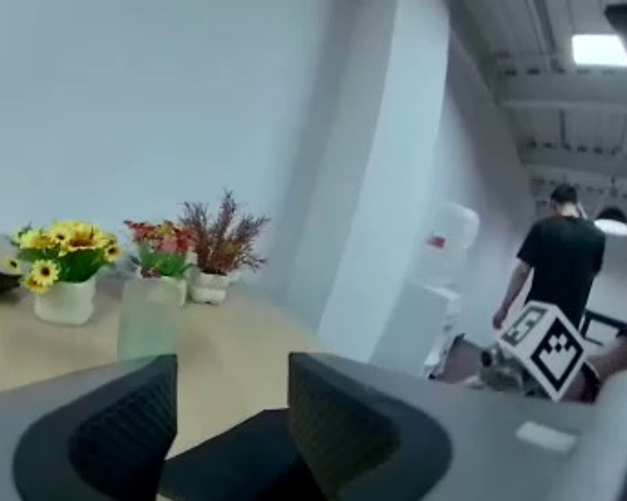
1. Work out how far point 247,50 is from the camera's viewpoint. Give it in centimetres. Just the number.
85.8
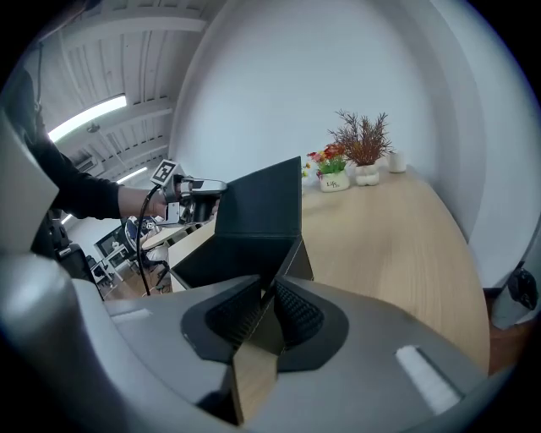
2. Work out how far point 320,210 is from the camera's viewpoint. Give it in centimetres. Just the number.
40.1
